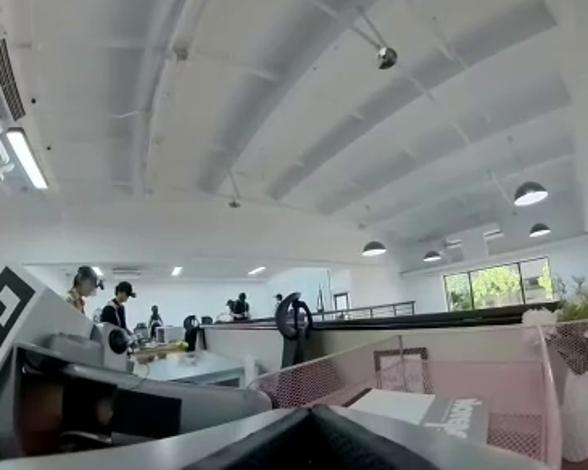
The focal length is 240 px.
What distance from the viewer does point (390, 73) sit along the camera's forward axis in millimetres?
2775

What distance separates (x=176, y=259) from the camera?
14.380 feet

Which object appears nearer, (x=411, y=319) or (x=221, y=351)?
(x=411, y=319)

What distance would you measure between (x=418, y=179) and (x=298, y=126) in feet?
8.764

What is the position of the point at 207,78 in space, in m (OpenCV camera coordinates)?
(-1.007, -1.838, 2.633)

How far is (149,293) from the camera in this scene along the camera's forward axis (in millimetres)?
4679

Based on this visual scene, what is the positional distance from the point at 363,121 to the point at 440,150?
160.5 cm

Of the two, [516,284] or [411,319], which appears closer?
[411,319]

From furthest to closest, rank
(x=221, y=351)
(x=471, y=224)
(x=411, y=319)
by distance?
(x=471, y=224) → (x=221, y=351) → (x=411, y=319)

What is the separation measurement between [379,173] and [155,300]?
17.348ft

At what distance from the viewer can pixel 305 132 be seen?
383.6 cm

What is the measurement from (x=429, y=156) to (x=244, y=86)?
3.319 meters

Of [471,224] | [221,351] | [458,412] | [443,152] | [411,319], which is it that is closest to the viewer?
[458,412]

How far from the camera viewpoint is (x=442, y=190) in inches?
188.87

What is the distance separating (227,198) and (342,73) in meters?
3.217

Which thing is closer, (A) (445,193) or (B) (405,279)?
(A) (445,193)

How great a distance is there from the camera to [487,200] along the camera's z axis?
481.5cm

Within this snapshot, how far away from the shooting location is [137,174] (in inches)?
146.01

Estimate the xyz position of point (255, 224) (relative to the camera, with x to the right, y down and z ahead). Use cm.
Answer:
(-81.0, -22.8, 515.7)

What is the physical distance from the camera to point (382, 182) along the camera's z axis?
477.5 centimetres

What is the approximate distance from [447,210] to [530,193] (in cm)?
280.1

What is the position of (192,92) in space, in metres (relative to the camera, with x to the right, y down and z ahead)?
(-1.224, -1.752, 2.772)

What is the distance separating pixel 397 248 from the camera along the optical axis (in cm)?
604.4
